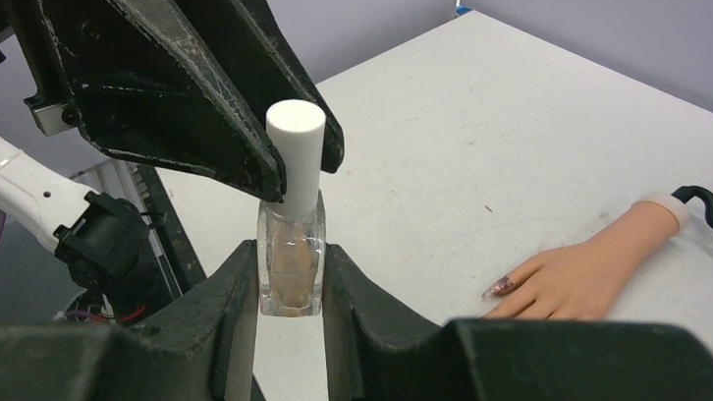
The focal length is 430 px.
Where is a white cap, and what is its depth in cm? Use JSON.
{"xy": [295, 126], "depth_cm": 10.5}
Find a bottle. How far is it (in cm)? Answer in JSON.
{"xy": [292, 218], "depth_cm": 12.0}
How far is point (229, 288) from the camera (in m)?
0.099
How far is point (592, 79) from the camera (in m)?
0.667
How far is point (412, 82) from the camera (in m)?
0.741
